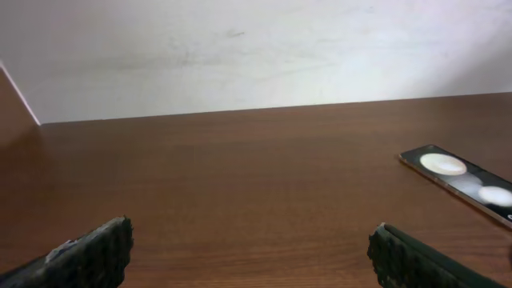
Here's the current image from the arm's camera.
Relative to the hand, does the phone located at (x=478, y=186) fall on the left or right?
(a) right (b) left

(a) right

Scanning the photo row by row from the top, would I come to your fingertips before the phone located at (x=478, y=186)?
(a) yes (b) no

(b) no

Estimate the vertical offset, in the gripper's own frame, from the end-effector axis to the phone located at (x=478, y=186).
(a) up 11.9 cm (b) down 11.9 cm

(b) down 11.9 cm

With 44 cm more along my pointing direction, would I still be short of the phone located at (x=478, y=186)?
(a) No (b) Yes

(a) No

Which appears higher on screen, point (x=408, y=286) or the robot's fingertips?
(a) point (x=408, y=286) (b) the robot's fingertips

(b) the robot's fingertips

